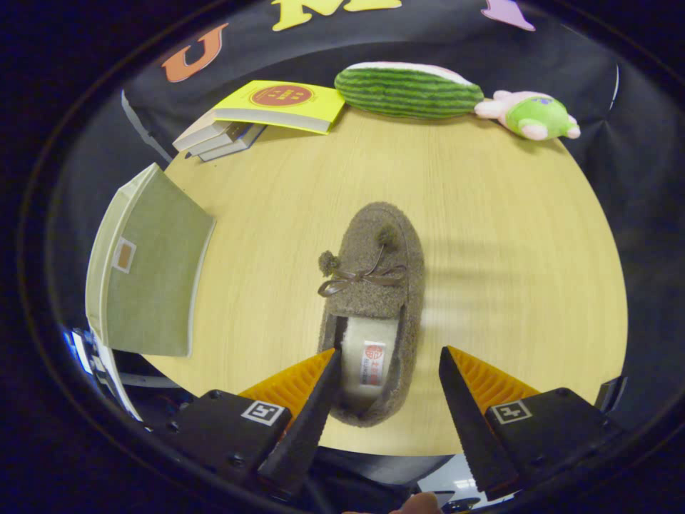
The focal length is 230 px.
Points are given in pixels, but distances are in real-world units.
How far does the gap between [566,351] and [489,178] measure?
302mm

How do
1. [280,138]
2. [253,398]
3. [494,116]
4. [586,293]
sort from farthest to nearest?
[280,138] → [494,116] → [586,293] → [253,398]

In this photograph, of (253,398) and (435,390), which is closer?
(253,398)

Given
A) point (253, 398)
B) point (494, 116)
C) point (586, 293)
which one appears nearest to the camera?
point (253, 398)

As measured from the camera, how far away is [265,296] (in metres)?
0.29

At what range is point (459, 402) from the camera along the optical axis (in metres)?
0.08

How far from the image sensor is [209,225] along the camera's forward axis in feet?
1.22

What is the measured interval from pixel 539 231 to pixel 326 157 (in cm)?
36.8

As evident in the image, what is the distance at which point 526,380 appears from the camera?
0.16 metres

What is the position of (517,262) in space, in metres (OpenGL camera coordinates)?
(0.205, -0.005, -0.221)

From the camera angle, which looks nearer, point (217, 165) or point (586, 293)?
point (586, 293)

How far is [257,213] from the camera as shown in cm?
35.9

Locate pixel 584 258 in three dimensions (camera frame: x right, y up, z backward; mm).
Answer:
(327, 3, -192)

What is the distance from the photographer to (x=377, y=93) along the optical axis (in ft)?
1.08

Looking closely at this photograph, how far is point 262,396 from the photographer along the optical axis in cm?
9.0

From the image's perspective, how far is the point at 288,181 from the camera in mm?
375

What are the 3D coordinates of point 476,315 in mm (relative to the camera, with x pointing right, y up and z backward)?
(138, -72, -210)

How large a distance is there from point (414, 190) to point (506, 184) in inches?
5.84

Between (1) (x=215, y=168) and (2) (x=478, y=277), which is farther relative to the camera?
(1) (x=215, y=168)

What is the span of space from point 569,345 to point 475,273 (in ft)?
0.55

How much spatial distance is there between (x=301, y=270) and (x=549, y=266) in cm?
31.6

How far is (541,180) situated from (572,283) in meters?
0.21

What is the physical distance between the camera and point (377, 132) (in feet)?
1.29
